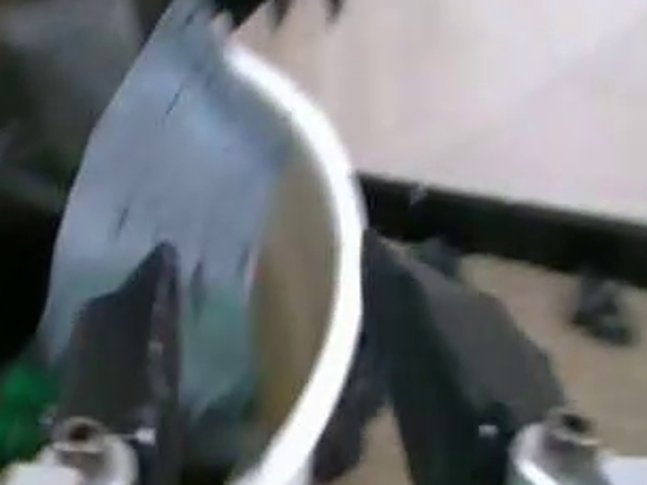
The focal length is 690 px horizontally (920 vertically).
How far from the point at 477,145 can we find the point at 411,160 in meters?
0.056

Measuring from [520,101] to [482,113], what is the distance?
0.099ft

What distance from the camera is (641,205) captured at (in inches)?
25.28

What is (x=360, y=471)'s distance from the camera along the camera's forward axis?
0.546 m

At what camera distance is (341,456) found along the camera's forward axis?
0.546m

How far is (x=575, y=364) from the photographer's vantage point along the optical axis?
2.030 ft

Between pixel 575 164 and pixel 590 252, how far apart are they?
0.070 m

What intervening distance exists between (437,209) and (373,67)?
12.3cm

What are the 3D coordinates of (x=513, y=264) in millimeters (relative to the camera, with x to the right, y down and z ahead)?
(171, 16, 680)

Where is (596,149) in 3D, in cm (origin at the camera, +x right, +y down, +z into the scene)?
(21.9, -5.6, 62.0)

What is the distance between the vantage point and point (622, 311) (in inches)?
25.51

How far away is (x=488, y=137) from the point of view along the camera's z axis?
0.629 metres

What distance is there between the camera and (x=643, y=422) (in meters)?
0.595

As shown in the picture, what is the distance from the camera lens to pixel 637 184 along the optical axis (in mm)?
632

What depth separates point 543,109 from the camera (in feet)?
1.995

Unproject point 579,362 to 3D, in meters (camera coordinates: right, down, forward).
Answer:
(0.210, 0.076, 0.623)

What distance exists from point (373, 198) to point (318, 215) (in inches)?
13.66
